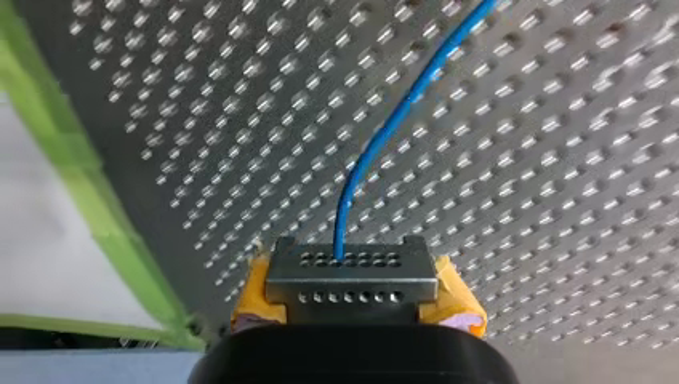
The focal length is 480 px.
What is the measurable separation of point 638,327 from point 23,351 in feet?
1.839

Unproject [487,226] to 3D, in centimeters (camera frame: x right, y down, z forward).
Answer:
(8.4, 1.2, 27.9)

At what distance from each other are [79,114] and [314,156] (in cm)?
14.7

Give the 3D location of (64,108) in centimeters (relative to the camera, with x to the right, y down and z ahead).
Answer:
(-16.7, -5.9, 29.2)

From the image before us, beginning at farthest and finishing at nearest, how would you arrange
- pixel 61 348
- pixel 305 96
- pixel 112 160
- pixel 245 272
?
pixel 61 348
pixel 245 272
pixel 112 160
pixel 305 96

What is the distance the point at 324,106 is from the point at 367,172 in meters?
0.046

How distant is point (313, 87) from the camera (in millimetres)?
245

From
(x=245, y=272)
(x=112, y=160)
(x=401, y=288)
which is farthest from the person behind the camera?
(x=245, y=272)

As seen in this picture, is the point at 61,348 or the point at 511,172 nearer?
the point at 511,172

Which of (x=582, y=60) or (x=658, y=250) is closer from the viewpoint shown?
(x=582, y=60)

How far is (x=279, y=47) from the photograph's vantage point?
9.20 inches

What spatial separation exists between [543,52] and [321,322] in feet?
0.520

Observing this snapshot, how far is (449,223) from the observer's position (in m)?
0.282

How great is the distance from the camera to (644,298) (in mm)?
287

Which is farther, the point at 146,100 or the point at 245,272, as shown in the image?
the point at 245,272

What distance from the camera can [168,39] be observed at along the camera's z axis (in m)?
0.245

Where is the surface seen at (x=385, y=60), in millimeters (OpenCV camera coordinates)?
(20, -68, 226)

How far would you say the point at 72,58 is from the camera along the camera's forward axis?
266 millimetres

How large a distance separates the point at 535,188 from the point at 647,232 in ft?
0.218

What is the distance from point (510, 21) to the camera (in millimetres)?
202

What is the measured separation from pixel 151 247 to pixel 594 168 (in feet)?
0.994

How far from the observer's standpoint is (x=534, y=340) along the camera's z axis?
33.5 cm

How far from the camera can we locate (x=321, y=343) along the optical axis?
8.2cm
